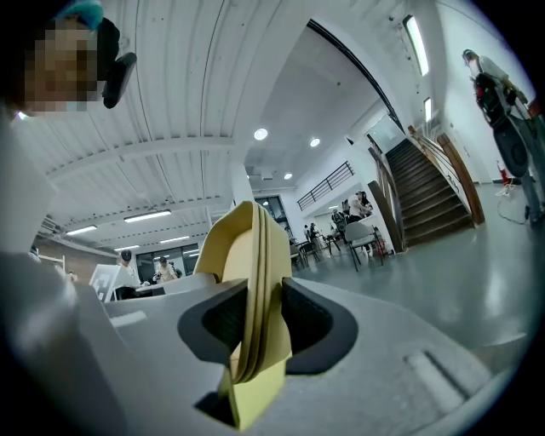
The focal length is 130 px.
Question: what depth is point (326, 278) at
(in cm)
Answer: 219 cm from the camera.

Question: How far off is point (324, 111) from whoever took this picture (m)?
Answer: Roughly 4.19 m from the viewpoint.

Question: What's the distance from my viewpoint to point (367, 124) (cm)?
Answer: I'd estimate 432 cm.

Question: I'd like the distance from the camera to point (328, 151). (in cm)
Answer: Approximately 621 cm.

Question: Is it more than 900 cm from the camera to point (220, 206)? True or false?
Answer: False

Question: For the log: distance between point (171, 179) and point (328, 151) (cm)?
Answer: I'd say 711 cm.

